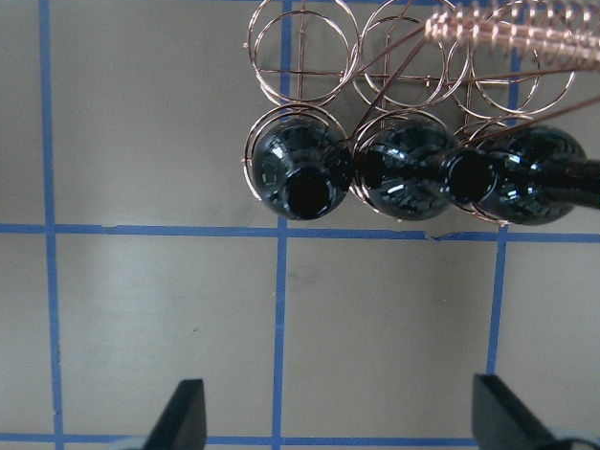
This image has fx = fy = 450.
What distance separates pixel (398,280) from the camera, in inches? 19.0 in
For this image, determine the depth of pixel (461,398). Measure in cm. 50.2 cm
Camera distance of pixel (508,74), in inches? 17.8 in
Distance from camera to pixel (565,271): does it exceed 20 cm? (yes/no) Yes
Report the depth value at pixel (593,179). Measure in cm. 23.5 cm
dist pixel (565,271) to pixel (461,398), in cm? 18.1 cm
